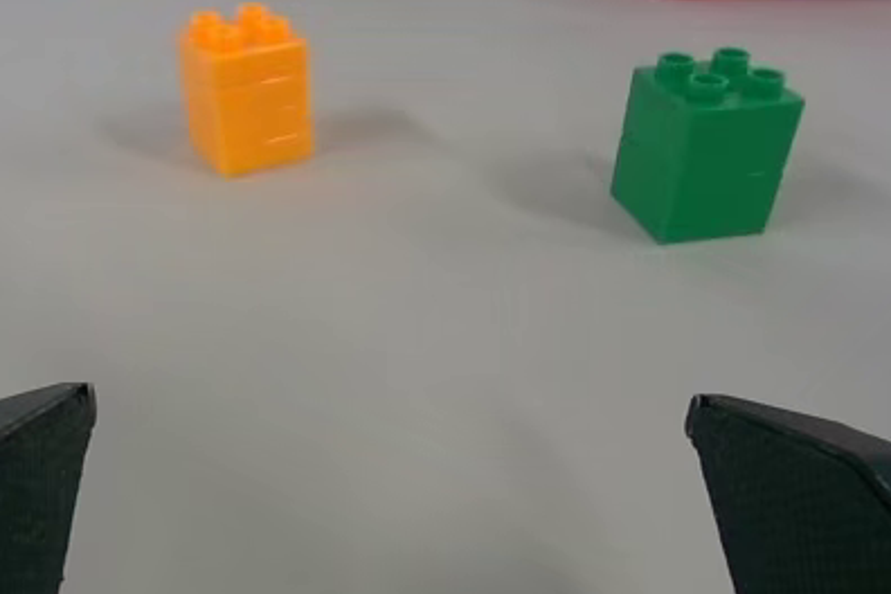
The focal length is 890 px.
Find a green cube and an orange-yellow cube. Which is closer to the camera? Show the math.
Green cube: pixel (707, 145), depth ≈ 22.2 cm
Orange-yellow cube: pixel (244, 88), depth ≈ 26.7 cm
Comparison: 22.2 < 26.7
Closer to the camera: green cube
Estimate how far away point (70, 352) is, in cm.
20.2
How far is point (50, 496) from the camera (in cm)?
8.8
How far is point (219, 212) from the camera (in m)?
0.26
